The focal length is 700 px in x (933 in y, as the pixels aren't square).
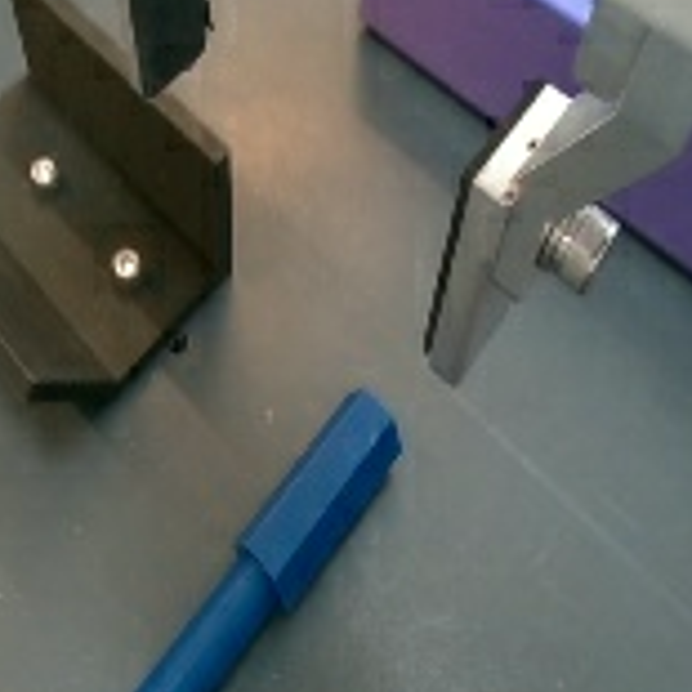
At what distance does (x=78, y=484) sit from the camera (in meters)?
0.22

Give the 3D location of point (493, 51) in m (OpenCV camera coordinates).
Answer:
(0.059, -0.090, 0.289)

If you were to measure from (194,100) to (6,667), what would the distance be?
18.8 centimetres

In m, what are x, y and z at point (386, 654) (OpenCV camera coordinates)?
(0.011, 0.069, 0.211)

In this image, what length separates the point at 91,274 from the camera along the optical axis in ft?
0.81

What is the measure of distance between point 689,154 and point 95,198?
8.55 inches

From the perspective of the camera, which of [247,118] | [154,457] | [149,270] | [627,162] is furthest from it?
[247,118]

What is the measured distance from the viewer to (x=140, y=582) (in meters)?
0.21

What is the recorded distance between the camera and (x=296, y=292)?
0.26 meters

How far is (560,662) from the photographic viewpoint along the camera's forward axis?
21.7 centimetres

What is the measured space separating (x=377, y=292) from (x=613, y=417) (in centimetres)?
8.9

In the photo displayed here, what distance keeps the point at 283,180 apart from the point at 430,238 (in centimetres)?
6.2

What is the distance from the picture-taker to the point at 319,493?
208 millimetres

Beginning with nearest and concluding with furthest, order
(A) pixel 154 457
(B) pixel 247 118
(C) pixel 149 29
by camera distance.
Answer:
(C) pixel 149 29 → (A) pixel 154 457 → (B) pixel 247 118

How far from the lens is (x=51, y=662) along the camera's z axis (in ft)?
0.65

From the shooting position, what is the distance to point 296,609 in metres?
0.21

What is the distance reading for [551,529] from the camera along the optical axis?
235 millimetres

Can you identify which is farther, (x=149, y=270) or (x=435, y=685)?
(x=149, y=270)

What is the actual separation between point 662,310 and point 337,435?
13.9cm

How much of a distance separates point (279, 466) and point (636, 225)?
15.9 centimetres

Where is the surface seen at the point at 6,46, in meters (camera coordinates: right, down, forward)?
(-0.157, -0.104, 0.303)

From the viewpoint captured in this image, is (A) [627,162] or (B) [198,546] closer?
(A) [627,162]

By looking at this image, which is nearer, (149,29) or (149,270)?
(149,29)
